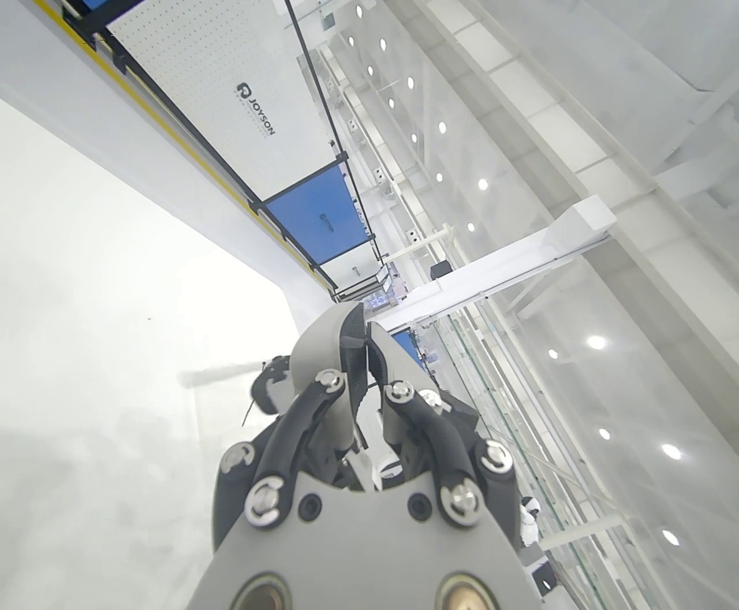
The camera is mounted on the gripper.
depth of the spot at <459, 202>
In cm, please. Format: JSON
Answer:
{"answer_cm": 415.4}
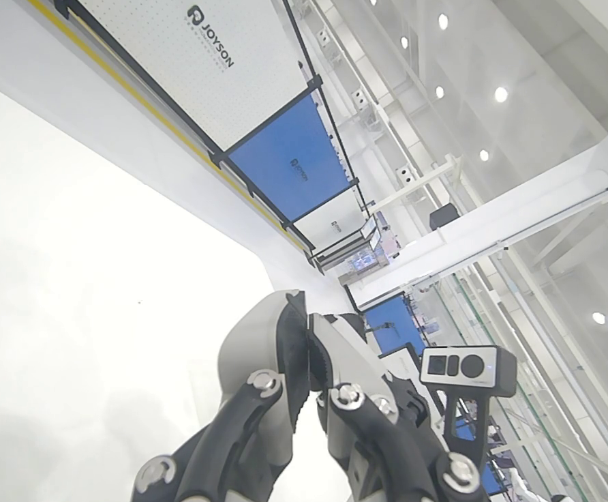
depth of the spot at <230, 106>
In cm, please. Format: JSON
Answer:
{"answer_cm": 179.4}
